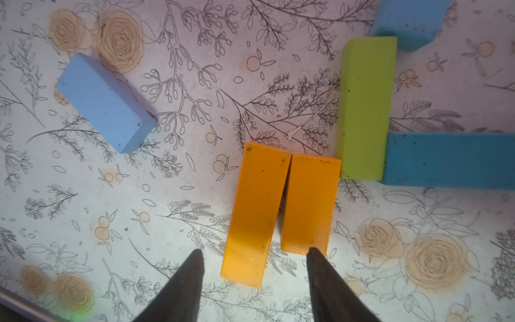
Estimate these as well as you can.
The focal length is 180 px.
(1) how far left right up down to get on the loose blue block
Solution: 10.1cm to the left; 6.5cm up
(2) What's the remaining forward stroke to the loose blue block?
Solution: 5.8cm
